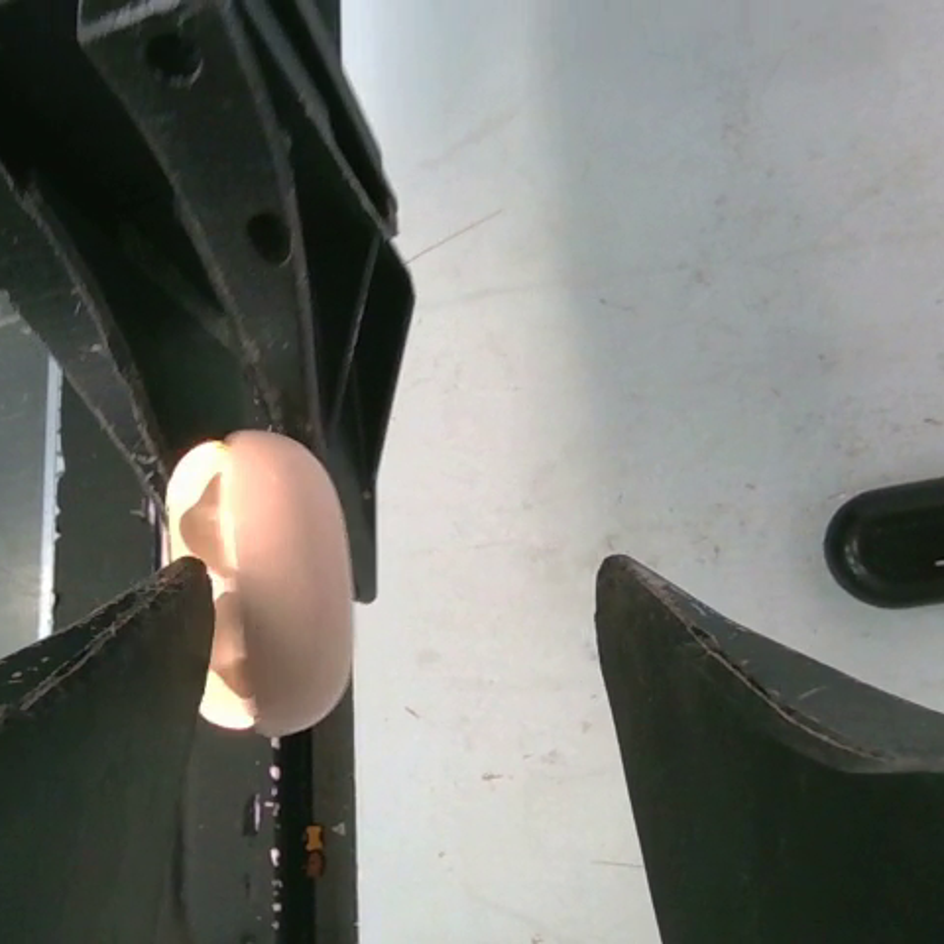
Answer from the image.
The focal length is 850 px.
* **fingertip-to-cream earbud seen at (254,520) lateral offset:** Left by 2.6 centimetres.
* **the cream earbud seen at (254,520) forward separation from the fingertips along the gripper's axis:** 1.0 centimetres.
